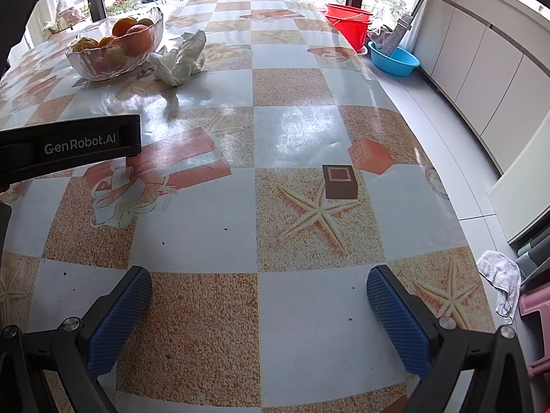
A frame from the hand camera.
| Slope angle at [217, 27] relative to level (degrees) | 0 degrees |
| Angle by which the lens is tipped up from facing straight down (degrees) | 32 degrees |
